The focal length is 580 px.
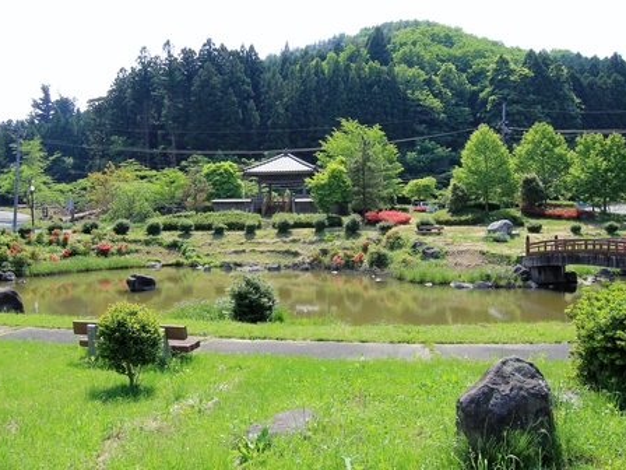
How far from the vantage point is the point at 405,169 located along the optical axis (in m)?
71.7

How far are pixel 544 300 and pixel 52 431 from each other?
20.3 meters

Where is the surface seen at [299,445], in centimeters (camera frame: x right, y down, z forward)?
(-11, 174, 478)

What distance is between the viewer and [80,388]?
280 inches

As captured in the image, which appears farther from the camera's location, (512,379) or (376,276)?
(376,276)

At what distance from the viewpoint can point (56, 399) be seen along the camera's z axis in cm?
651

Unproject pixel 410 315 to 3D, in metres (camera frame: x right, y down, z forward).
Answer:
(3.21, 2.67, 19.33)

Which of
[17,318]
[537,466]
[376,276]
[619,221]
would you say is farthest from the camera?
[619,221]

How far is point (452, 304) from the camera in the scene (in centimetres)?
2146

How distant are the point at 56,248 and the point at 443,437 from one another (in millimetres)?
30858

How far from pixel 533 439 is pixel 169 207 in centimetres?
4888

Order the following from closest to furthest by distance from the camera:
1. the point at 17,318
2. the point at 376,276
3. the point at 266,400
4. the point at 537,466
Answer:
the point at 537,466
the point at 266,400
the point at 17,318
the point at 376,276

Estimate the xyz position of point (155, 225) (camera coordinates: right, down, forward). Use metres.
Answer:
(-9.96, -0.58, 36.11)

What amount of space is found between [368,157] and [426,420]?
37.8 metres

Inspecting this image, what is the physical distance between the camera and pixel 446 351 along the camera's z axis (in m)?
9.41

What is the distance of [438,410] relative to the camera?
5.55m

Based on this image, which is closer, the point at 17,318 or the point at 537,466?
the point at 537,466

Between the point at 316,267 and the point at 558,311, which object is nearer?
the point at 558,311

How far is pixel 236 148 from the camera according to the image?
77.5m

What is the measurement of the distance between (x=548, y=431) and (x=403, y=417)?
1.41 m

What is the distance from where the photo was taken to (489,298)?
883 inches

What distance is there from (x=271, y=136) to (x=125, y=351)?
72.7m

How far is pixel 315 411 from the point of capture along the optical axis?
18.4 ft
